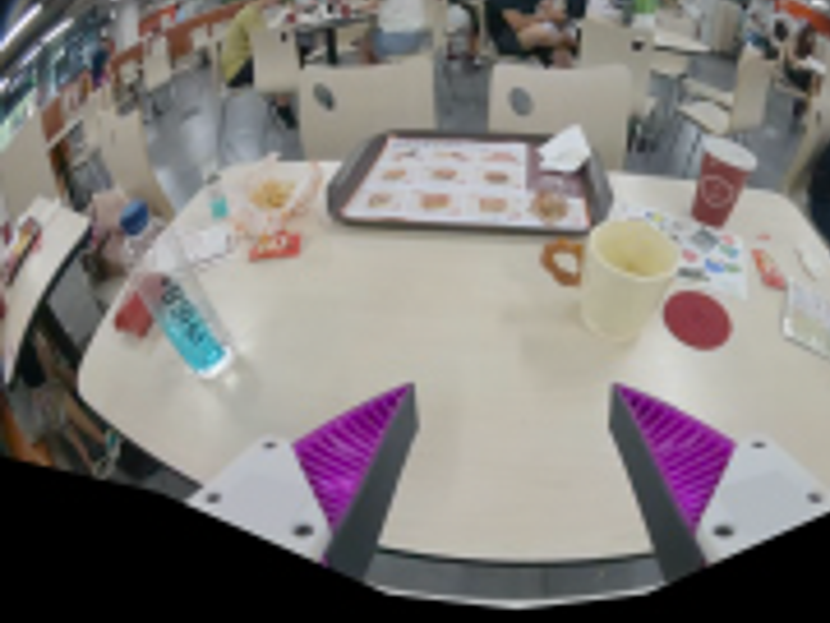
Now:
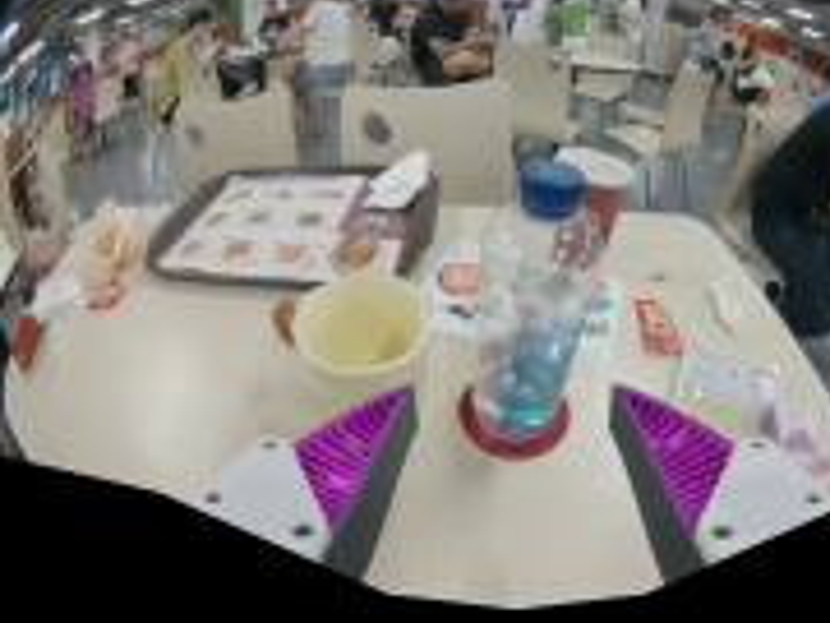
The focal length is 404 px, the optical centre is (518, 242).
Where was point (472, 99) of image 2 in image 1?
[599, 81]
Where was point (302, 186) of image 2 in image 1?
[471, 149]
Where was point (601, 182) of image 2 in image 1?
[735, 165]
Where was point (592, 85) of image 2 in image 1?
[660, 61]
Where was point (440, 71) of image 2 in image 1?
[514, 42]
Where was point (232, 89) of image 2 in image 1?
[298, 54]
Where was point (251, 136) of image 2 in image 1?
[390, 100]
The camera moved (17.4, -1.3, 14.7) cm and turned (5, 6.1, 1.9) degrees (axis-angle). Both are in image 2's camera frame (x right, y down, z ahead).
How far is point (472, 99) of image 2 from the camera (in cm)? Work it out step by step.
Same point in image 1: (599, 81)
Lens distortion: too large to triangulate
Depth ≈ 76.2 cm
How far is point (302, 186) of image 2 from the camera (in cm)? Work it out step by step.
Same point in image 1: (471, 149)
Lens distortion: too large to triangulate
Depth ≈ 56.9 cm
